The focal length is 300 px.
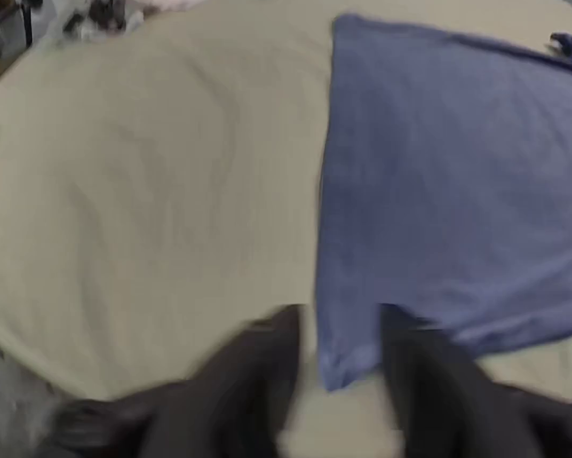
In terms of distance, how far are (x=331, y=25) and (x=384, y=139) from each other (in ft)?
0.802

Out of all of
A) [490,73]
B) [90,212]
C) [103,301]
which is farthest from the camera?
[490,73]

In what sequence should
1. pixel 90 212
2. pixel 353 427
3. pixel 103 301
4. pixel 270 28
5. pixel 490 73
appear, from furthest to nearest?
pixel 270 28 → pixel 490 73 → pixel 90 212 → pixel 103 301 → pixel 353 427

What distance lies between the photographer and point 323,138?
0.260 metres

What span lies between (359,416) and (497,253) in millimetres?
159

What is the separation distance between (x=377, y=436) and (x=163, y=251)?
198mm

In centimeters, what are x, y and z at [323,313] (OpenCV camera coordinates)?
(2.3, 5.6, 19.7)

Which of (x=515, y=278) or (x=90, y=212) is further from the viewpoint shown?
(x=90, y=212)

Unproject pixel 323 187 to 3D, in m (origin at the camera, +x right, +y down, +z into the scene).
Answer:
(0.029, -0.033, 0.237)

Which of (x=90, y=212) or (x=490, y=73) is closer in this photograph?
(x=90, y=212)

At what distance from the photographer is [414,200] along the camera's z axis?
0.225m

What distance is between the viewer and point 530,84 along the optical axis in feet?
0.940

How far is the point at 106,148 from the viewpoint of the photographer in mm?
282

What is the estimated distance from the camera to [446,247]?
0.205m

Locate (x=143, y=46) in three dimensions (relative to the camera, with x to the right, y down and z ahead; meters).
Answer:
(-0.239, -0.270, 0.387)

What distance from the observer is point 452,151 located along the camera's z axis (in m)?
0.244

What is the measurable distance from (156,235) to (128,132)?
0.448ft

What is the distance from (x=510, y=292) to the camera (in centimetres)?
18.3

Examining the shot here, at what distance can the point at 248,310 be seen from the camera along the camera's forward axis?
0.658 ft

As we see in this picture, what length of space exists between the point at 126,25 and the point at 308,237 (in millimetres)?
559

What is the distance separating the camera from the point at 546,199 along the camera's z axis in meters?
0.212

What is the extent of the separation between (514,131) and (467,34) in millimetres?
225
